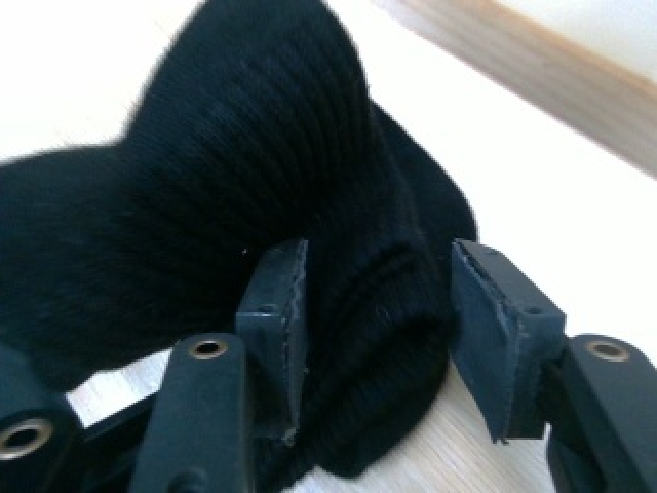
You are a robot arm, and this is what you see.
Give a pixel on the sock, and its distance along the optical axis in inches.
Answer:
(x=245, y=173), 2.8 inches
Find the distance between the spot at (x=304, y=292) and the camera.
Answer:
I'd say 3.5 inches.
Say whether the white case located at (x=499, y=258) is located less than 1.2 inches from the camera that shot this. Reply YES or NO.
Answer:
The camera can't see the white case from here.
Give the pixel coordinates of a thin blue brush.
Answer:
I can't answer that: there isn't a thin blue brush in the photo.
